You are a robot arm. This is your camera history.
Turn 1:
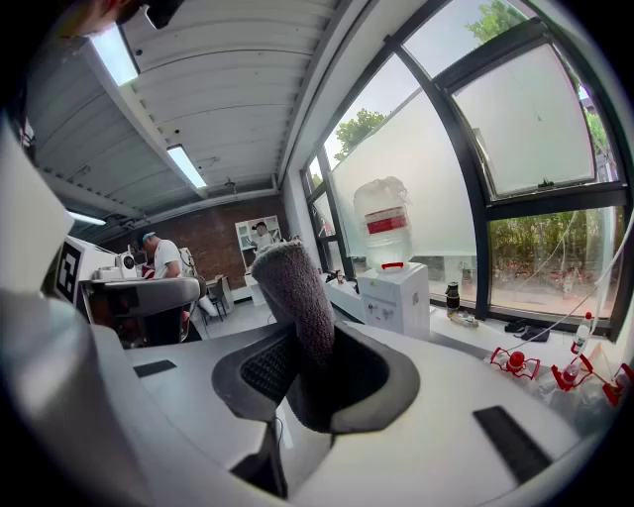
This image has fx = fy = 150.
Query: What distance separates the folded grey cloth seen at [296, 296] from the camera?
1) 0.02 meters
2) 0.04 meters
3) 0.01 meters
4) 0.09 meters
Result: 4
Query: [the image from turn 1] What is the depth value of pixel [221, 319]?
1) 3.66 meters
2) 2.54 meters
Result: 2
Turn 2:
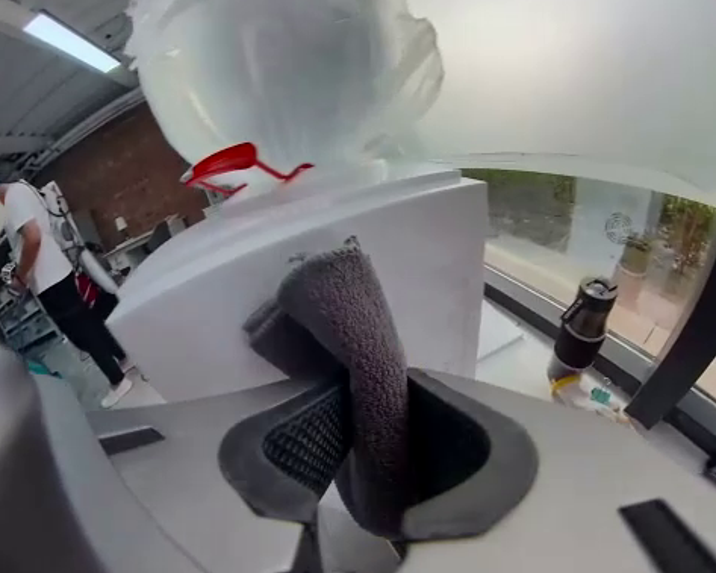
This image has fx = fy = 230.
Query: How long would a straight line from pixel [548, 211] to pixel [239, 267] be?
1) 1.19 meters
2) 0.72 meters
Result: 2
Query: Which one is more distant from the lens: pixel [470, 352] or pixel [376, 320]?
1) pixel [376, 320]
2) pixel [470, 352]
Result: 2
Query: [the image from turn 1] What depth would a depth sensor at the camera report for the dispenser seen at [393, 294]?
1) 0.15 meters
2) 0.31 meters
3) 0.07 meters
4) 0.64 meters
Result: 4
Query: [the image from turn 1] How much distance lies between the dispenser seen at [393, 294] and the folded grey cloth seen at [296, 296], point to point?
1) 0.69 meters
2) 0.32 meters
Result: 1
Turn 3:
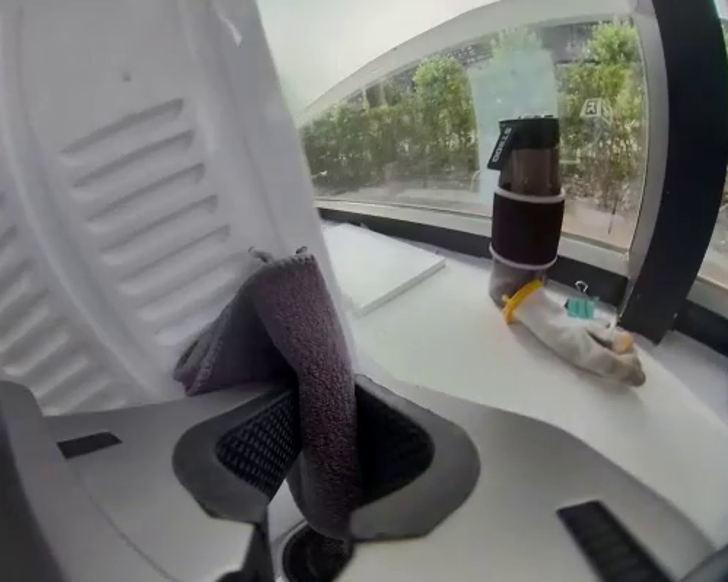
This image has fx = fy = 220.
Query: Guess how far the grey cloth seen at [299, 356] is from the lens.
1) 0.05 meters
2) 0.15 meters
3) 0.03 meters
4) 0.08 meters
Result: 4
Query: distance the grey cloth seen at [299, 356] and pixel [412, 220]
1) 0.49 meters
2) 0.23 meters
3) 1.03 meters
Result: 1
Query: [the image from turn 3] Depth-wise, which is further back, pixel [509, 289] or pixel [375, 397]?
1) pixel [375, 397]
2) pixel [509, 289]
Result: 2
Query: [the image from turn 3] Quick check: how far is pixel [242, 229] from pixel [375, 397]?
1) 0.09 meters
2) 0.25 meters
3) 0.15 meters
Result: 1
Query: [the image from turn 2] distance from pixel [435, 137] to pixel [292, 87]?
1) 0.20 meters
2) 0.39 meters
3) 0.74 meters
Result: 3
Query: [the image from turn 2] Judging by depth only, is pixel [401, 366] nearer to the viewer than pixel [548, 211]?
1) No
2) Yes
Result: 2
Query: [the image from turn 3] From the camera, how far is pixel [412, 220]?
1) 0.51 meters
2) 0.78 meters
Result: 1
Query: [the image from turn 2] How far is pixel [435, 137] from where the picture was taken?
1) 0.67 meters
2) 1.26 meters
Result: 1
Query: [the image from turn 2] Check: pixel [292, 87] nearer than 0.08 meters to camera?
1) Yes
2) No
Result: 2
